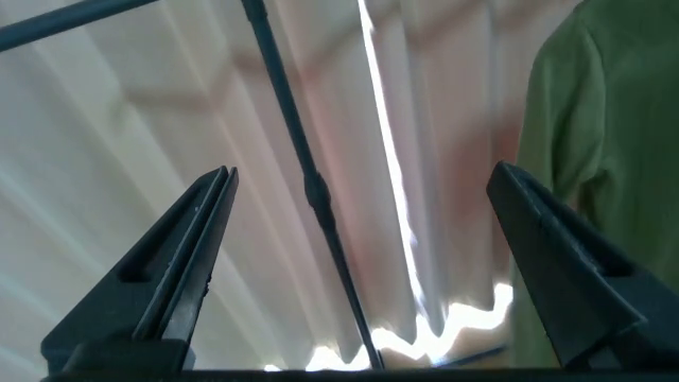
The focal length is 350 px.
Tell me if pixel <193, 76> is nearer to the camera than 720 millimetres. Yes.
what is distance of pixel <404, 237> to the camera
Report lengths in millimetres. 814 millimetres.
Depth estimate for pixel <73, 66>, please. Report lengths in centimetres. 49.0 centimetres.
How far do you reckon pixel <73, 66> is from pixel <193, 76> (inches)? 6.2 inches.
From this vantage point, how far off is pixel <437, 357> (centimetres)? 103.5 centimetres.
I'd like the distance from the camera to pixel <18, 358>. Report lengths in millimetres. 811 millimetres.
